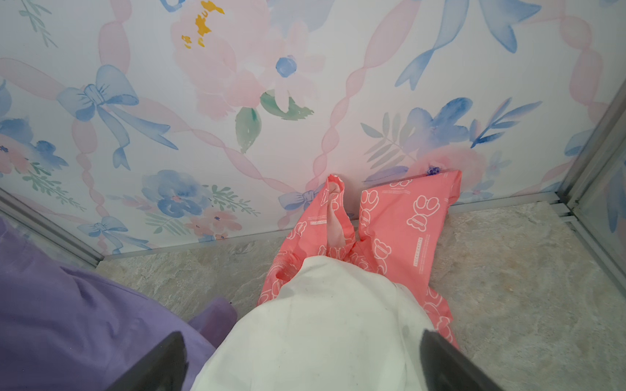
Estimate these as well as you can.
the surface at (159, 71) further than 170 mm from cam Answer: yes
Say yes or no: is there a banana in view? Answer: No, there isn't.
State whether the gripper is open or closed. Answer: The gripper is open, with its two dark fingers spread wide apart.
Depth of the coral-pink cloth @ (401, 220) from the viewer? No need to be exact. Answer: 417 mm
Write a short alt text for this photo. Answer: Colorful fabrics beside a floral-patterned panel
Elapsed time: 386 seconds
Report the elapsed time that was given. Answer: The elapsed time is 386 seconds.
